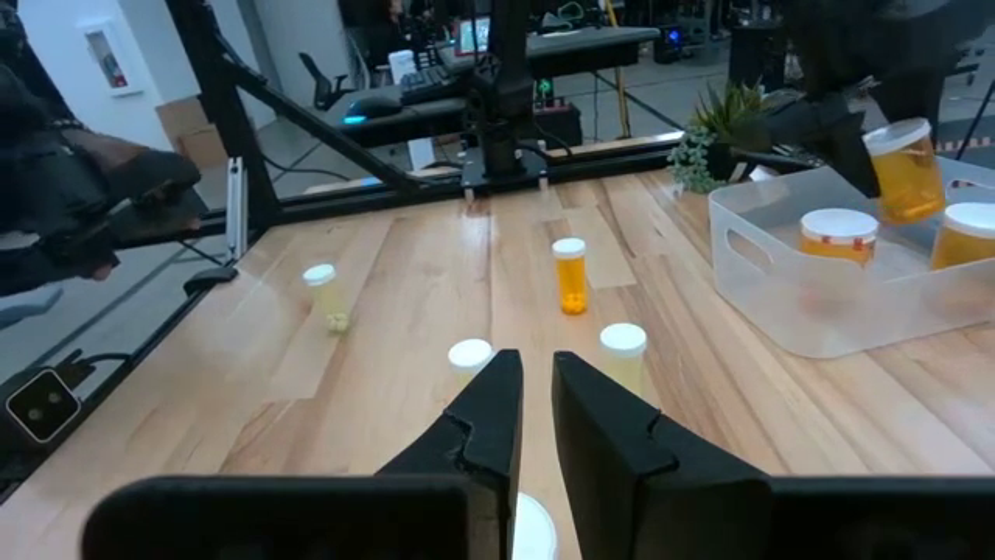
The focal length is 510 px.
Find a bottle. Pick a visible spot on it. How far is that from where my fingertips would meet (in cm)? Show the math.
Where the fingertips would meet: pixel (546, 368), depth ≈ 10.9 cm
Bottle: pixel (568, 248), depth ≈ 40.6 cm
Forward = object depth − fingertip depth = 40.6 − 10.9 = 29.7 cm
Right of the fingertips ≈ 4.6 cm
Down from the fingertips ≈ -4.6 cm
Straight-line distance = √(forward² + right² + down²) = √(29.7² + 4.6² + (-4.6)²) = 30.4 cm
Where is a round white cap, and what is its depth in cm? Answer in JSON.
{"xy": [893, 137], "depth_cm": 35.4}
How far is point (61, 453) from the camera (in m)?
0.366
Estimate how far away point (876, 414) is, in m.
0.292
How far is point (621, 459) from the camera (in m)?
0.066
